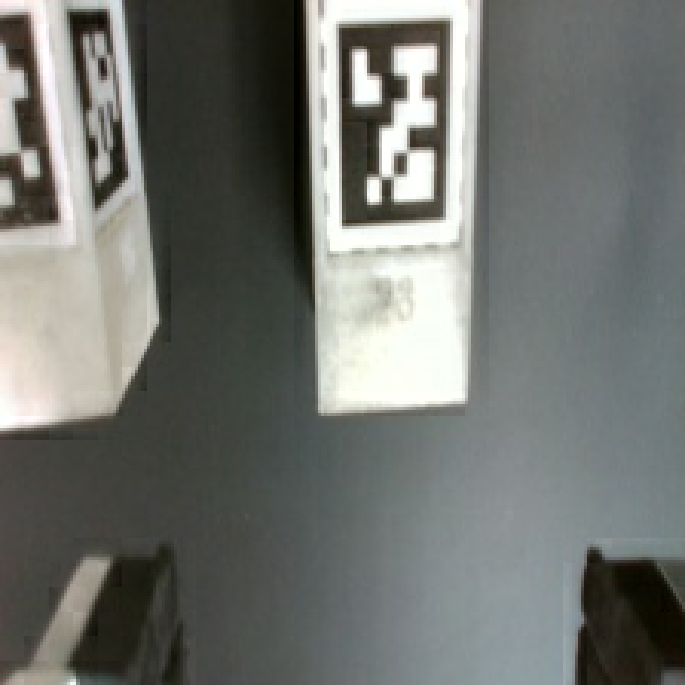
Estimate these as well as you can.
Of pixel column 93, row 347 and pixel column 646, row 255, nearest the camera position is pixel column 93, row 347.
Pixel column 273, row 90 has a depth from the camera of 0.113 meters.
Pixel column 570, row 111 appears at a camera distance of 0.120 meters.
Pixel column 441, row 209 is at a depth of 0.091 meters.
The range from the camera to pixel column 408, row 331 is 0.095 meters.
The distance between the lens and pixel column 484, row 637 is 0.149 meters.
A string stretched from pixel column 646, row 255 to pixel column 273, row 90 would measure 0.100 meters.
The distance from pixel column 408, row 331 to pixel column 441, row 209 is 0.015 meters.
